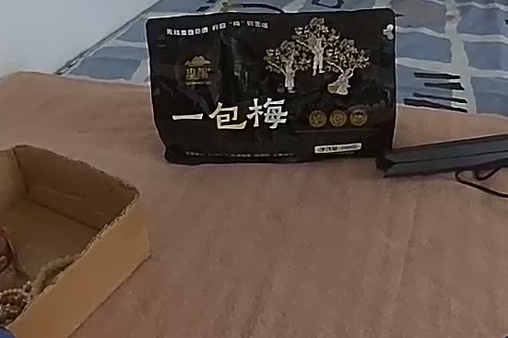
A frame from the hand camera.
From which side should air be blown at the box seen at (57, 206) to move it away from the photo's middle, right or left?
right
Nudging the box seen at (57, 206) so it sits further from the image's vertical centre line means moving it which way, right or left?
left
